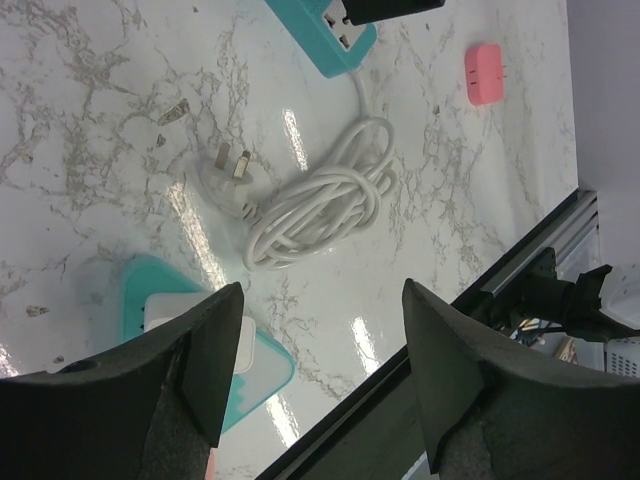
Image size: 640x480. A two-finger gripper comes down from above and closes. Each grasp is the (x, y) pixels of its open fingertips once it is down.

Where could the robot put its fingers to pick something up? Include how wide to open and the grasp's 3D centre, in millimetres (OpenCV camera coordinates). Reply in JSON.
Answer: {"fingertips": [[274, 180], [319, 258]], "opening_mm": 79, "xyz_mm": [-23, -16, 323]}

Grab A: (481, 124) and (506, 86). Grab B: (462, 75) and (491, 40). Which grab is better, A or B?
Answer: B

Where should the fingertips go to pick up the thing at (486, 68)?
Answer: [[476, 39], [490, 108]]

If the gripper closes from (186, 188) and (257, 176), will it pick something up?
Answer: Yes

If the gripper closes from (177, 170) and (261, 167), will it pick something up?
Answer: Yes

